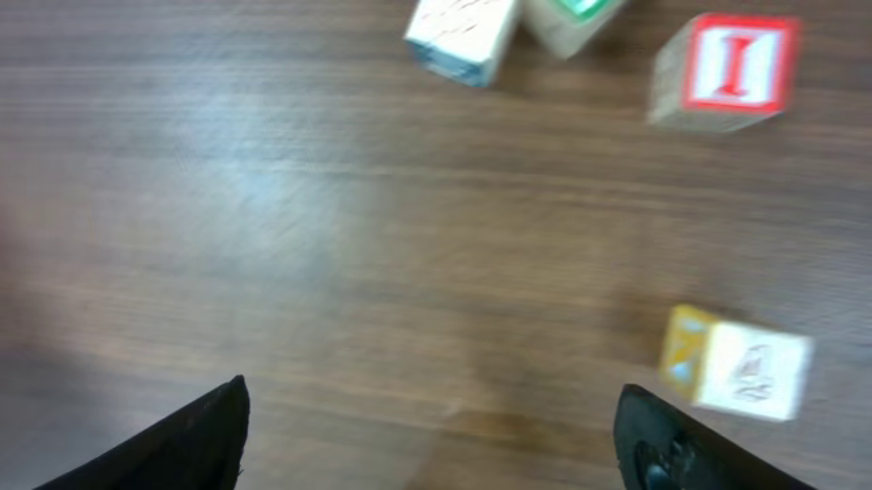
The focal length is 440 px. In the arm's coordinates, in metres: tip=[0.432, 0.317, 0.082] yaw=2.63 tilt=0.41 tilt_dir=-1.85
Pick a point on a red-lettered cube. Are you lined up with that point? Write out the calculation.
Red-lettered cube: at (725, 63)
Where the gripper would land: (454, 321)
Offset right in the image ≈ 0.087 m
Offset up in the image ≈ 0.091 m
Image right, in the arm's axes = (cos(yaw), sin(yaw)) = (cos(2.63), sin(2.63)) = (-0.872, 0.490)
Image up, in the arm's axes = (-sin(yaw), cos(yaw)) = (-0.490, -0.872)
Move = offset right * image right + offset up * image up = 0.087 * (-0.872, 0.490) + 0.091 * (-0.490, -0.872) = (-0.120, -0.037) m
Target = tip + move = (0.432, 0.317) + (-0.120, -0.037) = (0.312, 0.280) m
Distance to move = sqrt((-0.120)^2 + (-0.037)^2) = 0.126 m
Lined up (within 0.02 m)? 0.126 >= 0.02, so no
